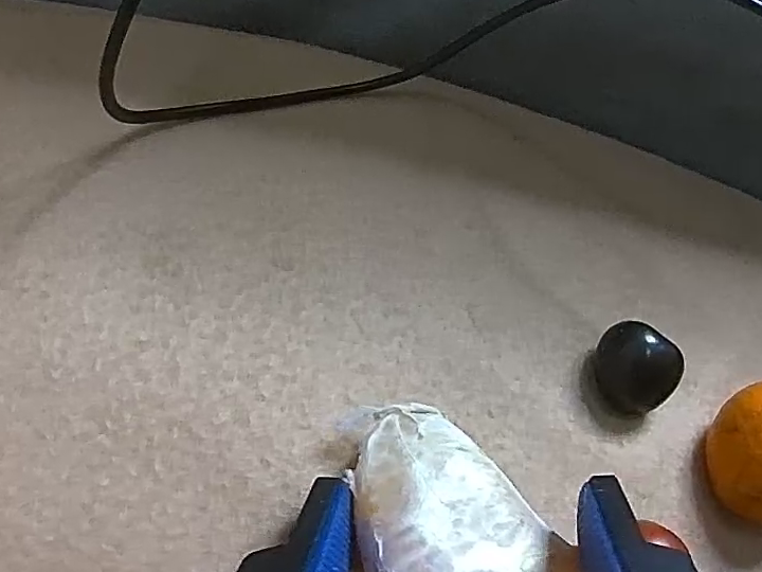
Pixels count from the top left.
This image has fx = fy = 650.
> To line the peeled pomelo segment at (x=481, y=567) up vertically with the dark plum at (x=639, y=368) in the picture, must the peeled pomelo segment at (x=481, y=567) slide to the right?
yes
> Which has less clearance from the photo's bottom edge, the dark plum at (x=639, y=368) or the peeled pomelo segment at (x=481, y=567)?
the peeled pomelo segment
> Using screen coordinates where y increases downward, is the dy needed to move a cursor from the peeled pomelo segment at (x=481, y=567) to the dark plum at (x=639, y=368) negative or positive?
negative
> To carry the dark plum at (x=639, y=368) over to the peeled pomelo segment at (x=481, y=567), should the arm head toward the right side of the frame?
no
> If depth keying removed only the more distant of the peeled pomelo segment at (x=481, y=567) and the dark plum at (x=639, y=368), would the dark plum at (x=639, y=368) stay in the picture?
no
